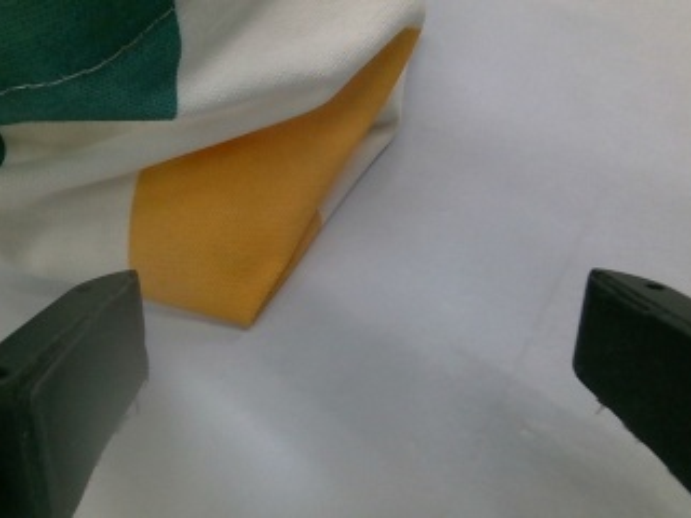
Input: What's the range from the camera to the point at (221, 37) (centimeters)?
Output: 9.9 centimeters.
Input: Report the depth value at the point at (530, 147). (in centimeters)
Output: 16.3 centimeters.
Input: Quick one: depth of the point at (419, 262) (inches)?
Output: 5.7 inches.
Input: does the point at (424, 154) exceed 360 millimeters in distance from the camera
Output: No.
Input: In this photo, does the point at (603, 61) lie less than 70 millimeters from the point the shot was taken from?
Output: No.
